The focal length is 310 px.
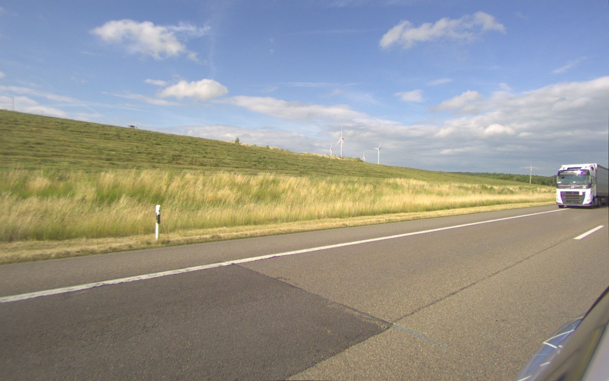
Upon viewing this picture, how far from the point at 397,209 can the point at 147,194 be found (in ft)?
51.7

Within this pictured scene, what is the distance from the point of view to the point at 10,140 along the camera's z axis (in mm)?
31201

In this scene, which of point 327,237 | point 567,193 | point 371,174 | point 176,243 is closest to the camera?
point 176,243

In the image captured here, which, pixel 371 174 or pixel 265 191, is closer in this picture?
pixel 265 191

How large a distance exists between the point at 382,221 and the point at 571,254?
7.81 meters

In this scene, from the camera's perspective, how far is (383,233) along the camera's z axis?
10800mm

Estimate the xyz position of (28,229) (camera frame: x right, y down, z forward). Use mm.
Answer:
(-7817, 1187, 9050)

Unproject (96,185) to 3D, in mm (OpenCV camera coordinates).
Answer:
(-12729, -75, 19698)

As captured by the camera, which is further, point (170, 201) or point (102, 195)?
point (170, 201)

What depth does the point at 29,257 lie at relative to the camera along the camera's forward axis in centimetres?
666

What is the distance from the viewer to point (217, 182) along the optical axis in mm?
25177

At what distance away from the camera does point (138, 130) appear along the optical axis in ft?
219

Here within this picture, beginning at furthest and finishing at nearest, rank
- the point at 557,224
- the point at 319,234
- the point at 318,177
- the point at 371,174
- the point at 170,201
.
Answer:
the point at 371,174
the point at 318,177
the point at 170,201
the point at 557,224
the point at 319,234

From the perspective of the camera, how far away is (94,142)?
40572 mm

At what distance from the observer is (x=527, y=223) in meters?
14.0

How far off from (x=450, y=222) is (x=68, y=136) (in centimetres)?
4557

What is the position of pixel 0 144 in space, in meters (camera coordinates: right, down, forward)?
(-26.60, -3.59, 27.95)

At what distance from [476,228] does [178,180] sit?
17.8m

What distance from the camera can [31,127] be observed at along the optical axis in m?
43.1

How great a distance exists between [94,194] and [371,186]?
27.2 m

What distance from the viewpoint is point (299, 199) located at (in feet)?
70.0

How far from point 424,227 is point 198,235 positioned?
8.61m

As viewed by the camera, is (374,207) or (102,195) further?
(374,207)
